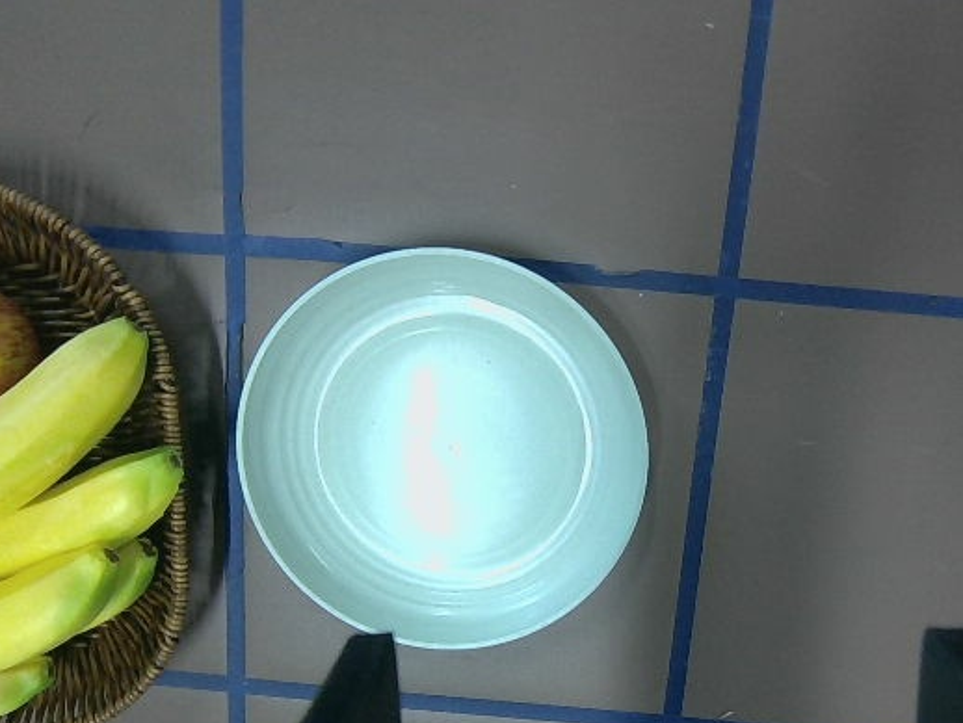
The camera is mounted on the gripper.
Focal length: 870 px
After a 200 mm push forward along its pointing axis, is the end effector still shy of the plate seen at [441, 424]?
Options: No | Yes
Yes

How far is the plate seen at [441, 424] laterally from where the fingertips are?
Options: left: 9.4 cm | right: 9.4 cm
left: 9.4 cm

